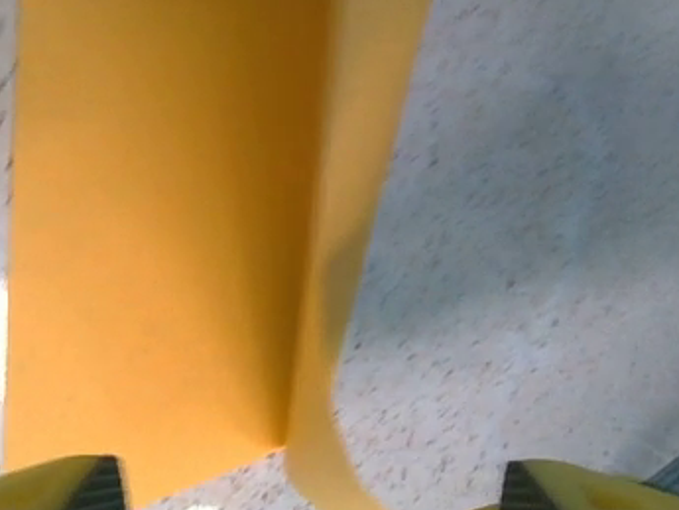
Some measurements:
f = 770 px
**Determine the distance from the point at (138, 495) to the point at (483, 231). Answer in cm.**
14 cm

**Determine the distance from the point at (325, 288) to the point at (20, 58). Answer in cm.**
11 cm

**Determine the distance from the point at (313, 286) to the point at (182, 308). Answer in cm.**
4 cm

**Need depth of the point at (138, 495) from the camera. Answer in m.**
0.19 m

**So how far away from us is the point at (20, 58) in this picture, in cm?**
13 cm

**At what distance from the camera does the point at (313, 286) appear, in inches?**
8 in

